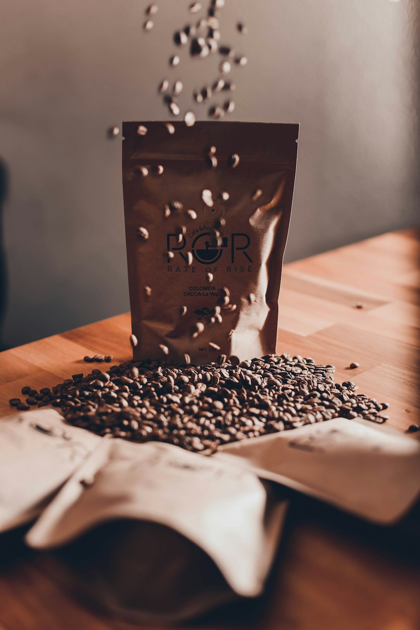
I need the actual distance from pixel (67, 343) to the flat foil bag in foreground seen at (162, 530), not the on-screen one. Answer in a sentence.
As the crow flies, pixel (67, 343) to the flat foil bag in foreground seen at (162, 530) is 14 in.
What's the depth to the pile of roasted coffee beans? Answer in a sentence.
The image puts the pile of roasted coffee beans at a depth of 28 in.
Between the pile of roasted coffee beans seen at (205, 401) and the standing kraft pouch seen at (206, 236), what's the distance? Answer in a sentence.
The straight-line distance between the pile of roasted coffee beans seen at (205, 401) and the standing kraft pouch seen at (206, 236) is 6 in.
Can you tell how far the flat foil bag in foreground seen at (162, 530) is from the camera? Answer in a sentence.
The camera sees the flat foil bag in foreground seen at (162, 530) at a depth of 22 in.
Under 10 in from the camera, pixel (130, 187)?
Nope.
